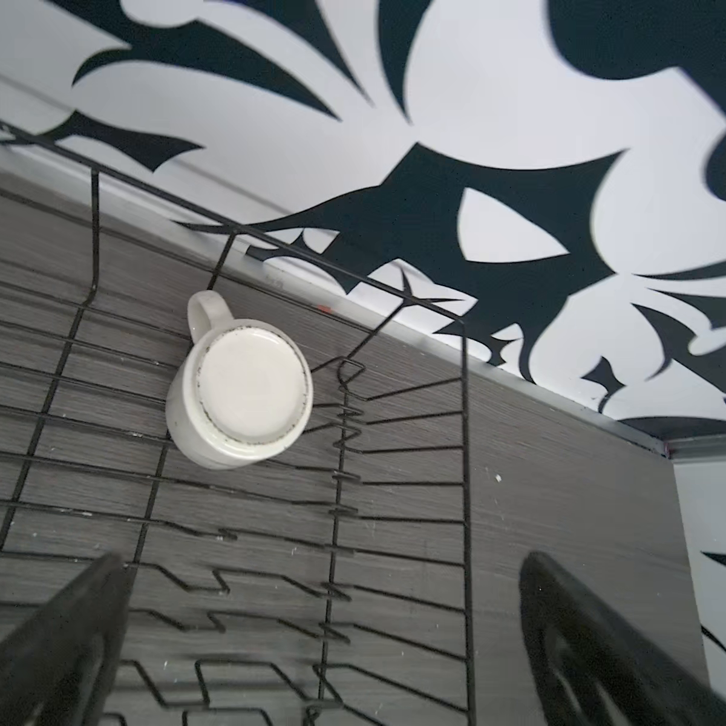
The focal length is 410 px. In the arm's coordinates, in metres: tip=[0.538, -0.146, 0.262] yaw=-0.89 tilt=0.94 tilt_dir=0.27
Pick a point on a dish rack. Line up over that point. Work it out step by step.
Dish rack: pixel (307, 624)
Going straight down, the gripper lands at: (158, 538)
Error right in the image ≈ 0.122 m
Error up in the image ≈ -0.063 m
Image right, in the arm's axes = (cos(yaw), sin(yaw)) = (cos(-0.89), sin(-0.89)) = (0.629, -0.777)
Image up, in the arm's axes = (-sin(yaw), cos(yaw)) = (0.777, 0.629)
Move = error right × image right + error up × image up = 0.122 × (0.629, -0.777) + (-0.063) × (0.777, 0.629) = (0.028, -0.134) m
Goal = tip + move = (0.538, -0.146) + (0.028, -0.134) = (0.566, -0.280) m
Length of the move = √(0.028² + (-0.134)²) = 0.137 m
Lined up before moving (within 0.02 m)? 0.137 ≥ 0.02, so no
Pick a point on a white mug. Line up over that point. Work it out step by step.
White mug: pixel (242, 386)
Going straight down, the gripper lands at: (158, 538)
Error right in the image ≈ 0.020 m
Error up in the image ≈ 0.079 m
Image right, in the arm's axes = (cos(yaw), sin(yaw)) = (cos(-0.89), sin(-0.89)) = (0.629, -0.777)
Image up, in the arm's axes = (-sin(yaw), cos(yaw)) = (0.777, 0.629)
Move = error right × image right + error up × image up = 0.020 × (0.629, -0.777) + 0.079 × (0.777, 0.629) = (0.074, 0.034) m
Goal = tip + move = (0.538, -0.146) + (0.074, 0.034) = (0.612, -0.112) m
Length of the move = √(0.074² + 0.034²) = 0.081 m
Lined up before moving (within 0.02 m)? 0.081 ≥ 0.02, so no
